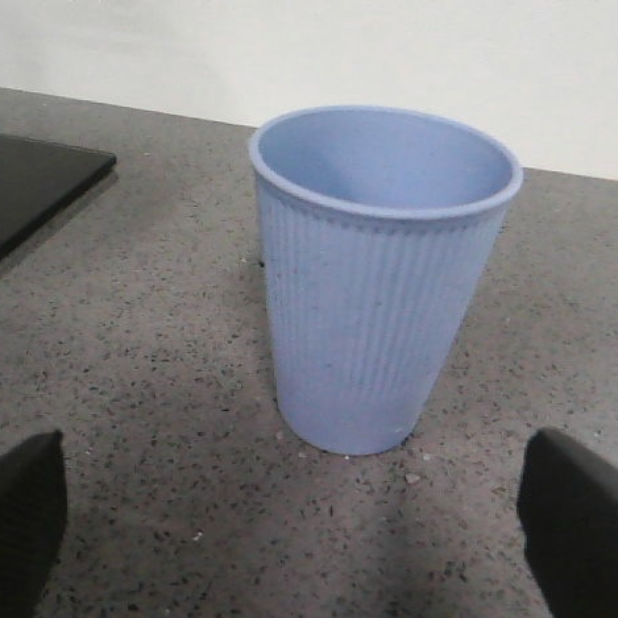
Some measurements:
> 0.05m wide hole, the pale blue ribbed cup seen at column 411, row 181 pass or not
Nope
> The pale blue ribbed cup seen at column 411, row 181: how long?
Around 0.11m
